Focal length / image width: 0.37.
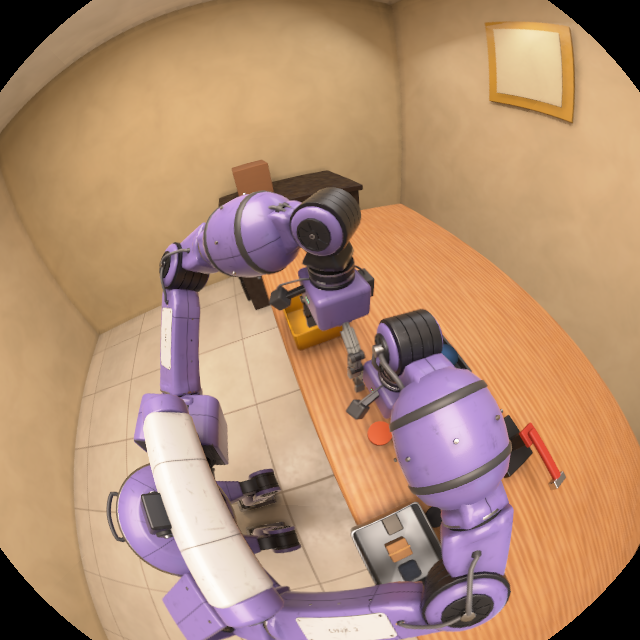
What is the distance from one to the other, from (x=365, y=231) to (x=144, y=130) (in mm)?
1860

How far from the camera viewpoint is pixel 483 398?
0.175 metres

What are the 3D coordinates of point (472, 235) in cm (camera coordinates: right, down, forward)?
(125.3, -69.4, 158.1)

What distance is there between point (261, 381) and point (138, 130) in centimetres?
214.1

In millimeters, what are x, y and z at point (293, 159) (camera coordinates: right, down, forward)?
(-226, -1367, 1690)

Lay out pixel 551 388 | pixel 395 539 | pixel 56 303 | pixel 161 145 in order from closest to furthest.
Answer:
pixel 395 539
pixel 551 388
pixel 161 145
pixel 56 303

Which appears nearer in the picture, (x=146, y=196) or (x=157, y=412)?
(x=157, y=412)

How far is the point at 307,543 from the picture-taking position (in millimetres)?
776

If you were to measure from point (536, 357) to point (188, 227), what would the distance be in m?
2.386

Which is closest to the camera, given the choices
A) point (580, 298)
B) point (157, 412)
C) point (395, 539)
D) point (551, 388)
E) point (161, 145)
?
point (157, 412)

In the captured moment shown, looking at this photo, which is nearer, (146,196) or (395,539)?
(395,539)

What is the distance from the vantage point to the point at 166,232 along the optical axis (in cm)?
169.0

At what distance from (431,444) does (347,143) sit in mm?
2301

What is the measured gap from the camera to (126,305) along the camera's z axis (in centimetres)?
193.8

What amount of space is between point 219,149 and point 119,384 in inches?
84.11

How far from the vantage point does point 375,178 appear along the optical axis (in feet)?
6.720

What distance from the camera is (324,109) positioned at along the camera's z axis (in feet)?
4.691

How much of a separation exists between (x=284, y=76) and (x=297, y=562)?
3.091 m

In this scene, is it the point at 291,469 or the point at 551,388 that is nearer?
the point at 551,388

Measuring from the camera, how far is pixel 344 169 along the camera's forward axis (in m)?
1.894

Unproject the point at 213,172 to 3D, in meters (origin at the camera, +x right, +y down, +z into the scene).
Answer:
(-0.863, -1.195, 1.525)

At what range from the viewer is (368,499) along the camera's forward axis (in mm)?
356

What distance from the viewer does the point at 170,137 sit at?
3.838 ft
